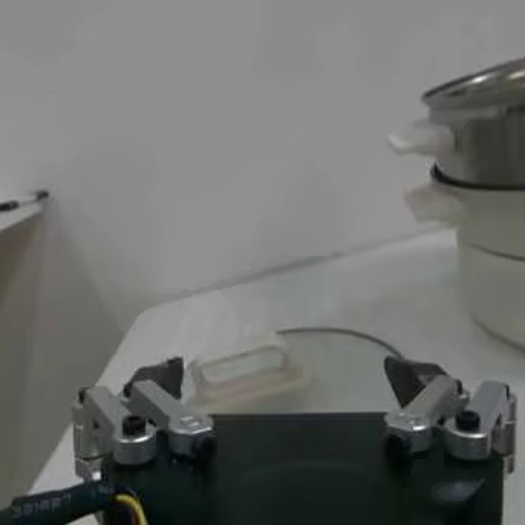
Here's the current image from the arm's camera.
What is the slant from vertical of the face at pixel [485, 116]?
1 degree
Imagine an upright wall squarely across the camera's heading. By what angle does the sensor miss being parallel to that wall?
18 degrees
